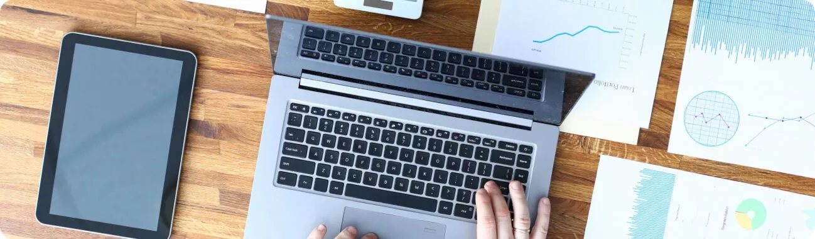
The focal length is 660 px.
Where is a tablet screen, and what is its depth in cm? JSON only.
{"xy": [115, 137], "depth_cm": 77.1}
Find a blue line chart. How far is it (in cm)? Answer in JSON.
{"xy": [576, 33], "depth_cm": 81.4}
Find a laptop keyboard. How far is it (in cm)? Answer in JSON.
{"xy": [395, 161], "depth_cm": 77.1}
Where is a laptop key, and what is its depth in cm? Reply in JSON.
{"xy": [391, 197], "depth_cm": 76.9}
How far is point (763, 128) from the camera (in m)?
0.83
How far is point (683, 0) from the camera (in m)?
0.82
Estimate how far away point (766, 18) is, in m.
0.83
